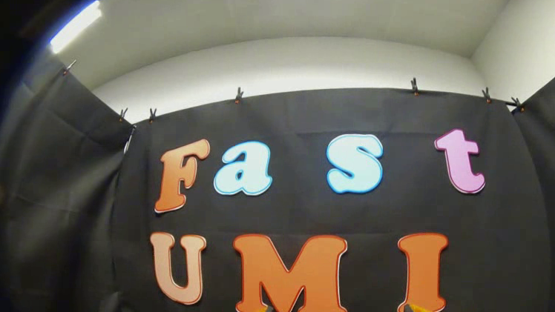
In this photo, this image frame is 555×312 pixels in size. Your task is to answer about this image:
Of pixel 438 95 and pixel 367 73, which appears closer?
pixel 438 95

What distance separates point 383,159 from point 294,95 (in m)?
0.49

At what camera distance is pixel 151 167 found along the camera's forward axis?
1018 mm

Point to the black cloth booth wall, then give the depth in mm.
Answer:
(330, 213), 672 mm

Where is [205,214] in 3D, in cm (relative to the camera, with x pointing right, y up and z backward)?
(-25.8, -21.6, -80.0)

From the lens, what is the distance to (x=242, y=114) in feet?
3.33

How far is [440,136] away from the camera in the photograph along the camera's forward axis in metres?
0.72

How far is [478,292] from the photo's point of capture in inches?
15.70

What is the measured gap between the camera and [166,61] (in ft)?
8.68

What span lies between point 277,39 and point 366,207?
244.3cm

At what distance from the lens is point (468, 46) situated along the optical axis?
72.19 inches

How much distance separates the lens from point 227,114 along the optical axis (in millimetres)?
1045

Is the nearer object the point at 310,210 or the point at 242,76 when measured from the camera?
the point at 310,210

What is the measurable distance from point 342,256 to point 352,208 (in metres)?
0.16

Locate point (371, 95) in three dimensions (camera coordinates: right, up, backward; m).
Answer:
(0.356, 0.298, -0.909)

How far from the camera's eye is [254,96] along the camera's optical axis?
1065 mm

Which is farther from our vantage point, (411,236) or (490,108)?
(490,108)

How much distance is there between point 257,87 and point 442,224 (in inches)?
71.77
